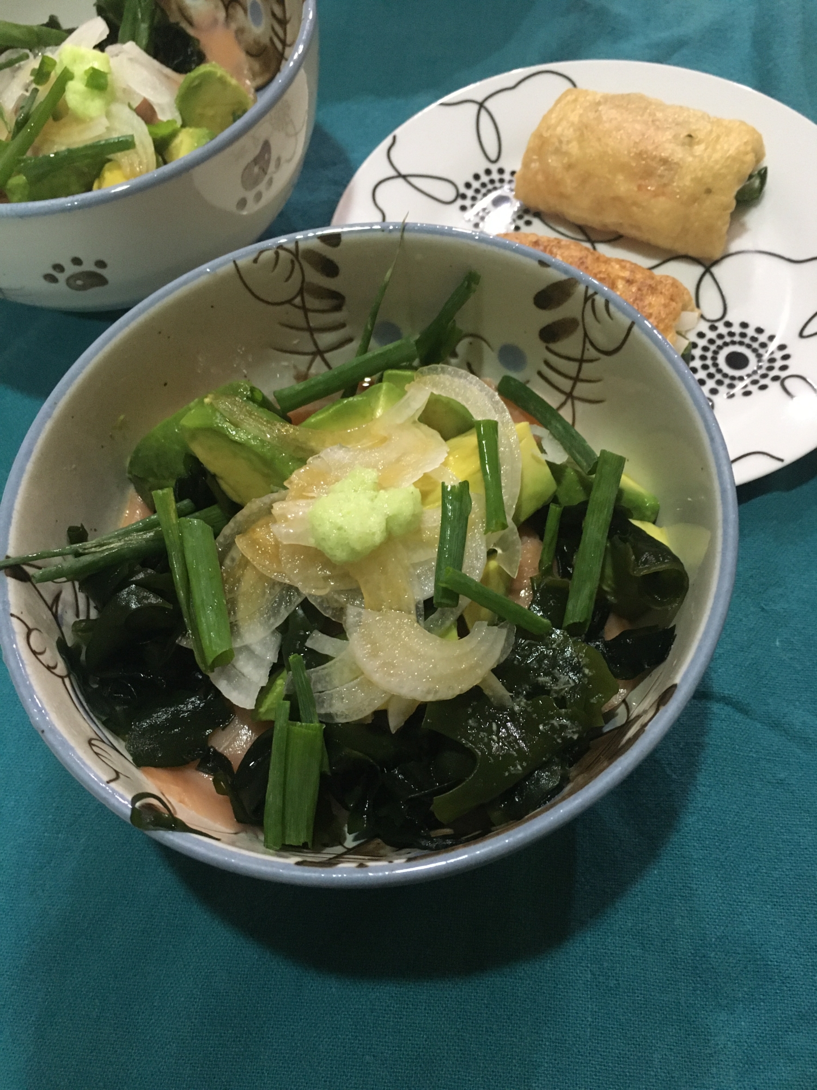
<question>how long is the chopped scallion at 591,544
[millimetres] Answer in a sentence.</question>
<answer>The estimate for the length of the chopped scallion at 591,544 is 38 mm.</answer>
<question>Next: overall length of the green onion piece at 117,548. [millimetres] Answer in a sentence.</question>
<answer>At its longest, the green onion piece at 117,548 measures roughly 48 mm.</answer>
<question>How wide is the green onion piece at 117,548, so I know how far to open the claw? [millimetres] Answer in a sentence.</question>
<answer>The width of the green onion piece at 117,548 is 6 mm.</answer>
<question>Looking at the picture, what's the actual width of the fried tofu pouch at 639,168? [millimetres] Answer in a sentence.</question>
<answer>Measured across, the fried tofu pouch at 639,168 comes to 43 mm.</answer>
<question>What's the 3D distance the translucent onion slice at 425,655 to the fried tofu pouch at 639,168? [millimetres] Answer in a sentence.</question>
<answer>The Euclidean distance from the translucent onion slice at 425,655 to the fried tofu pouch at 639,168 measures 192 mm.</answer>
